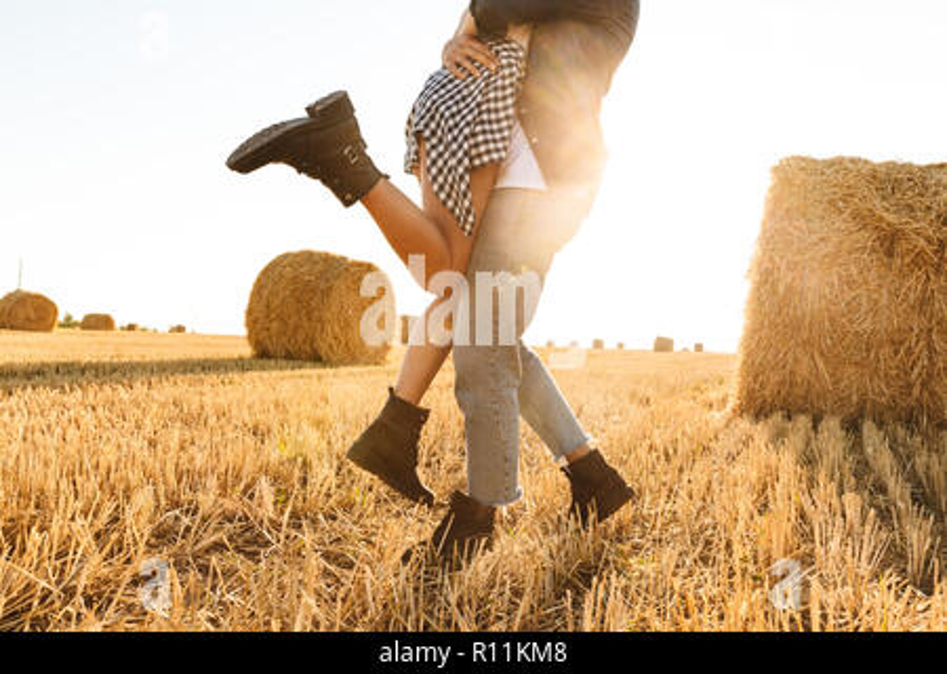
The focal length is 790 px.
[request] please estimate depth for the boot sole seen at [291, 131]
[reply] ~1.60 m
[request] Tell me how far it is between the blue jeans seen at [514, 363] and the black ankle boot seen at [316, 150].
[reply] ~0.60 m
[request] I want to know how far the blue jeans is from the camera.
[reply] ~1.56 m
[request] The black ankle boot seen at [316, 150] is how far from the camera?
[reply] ~1.62 m
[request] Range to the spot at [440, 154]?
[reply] ~1.60 m
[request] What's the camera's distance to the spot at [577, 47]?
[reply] ~1.65 m
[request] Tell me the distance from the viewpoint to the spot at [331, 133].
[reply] ~1.62 m
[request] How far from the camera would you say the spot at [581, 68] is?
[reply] ~1.65 m
